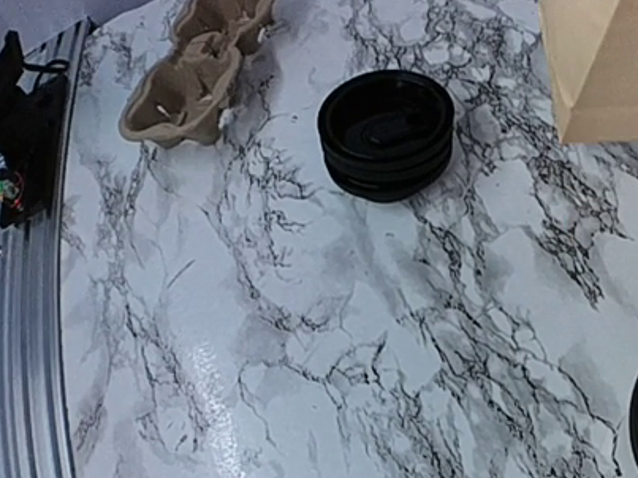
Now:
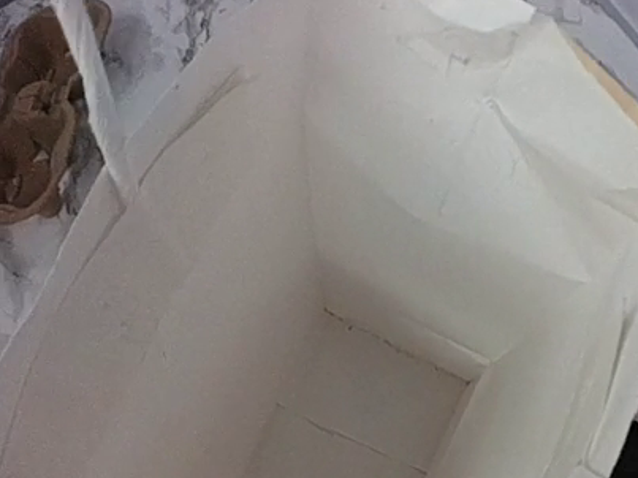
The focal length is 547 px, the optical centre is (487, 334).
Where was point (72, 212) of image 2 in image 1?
[228, 142]
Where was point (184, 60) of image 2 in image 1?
[347, 27]
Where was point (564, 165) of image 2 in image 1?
out of view
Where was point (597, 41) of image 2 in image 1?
out of view
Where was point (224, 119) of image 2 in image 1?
out of view
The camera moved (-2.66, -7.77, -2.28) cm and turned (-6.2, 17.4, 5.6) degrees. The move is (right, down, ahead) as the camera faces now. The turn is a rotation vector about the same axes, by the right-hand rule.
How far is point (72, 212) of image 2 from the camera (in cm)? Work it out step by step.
Same point in image 1: (228, 142)
Lens distortion: too large to triangulate
Depth by eye ≈ 31.6 cm
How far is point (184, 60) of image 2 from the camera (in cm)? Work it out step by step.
Same point in image 1: (347, 27)
Lens distortion: too large to triangulate
Depth by eye ≈ 36.5 cm
